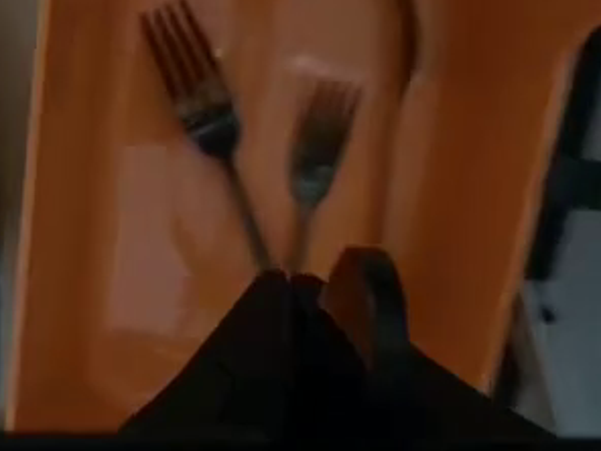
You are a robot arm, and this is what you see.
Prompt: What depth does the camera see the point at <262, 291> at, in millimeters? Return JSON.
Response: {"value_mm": 96}

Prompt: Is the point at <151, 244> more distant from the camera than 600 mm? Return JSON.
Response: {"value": false}

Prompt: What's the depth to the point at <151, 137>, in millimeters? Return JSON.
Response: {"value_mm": 292}

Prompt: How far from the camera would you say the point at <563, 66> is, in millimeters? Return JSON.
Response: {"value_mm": 258}

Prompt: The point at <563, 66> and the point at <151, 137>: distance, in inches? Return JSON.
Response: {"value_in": 6.8}

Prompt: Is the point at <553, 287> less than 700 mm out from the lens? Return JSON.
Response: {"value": true}

